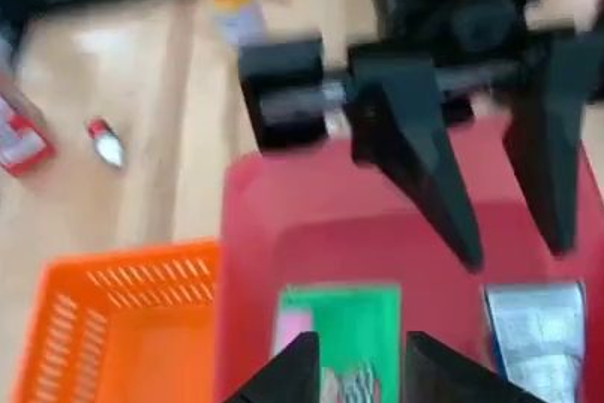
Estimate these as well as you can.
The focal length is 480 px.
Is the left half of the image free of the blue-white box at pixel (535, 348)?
yes
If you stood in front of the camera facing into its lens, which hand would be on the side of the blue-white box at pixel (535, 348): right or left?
left
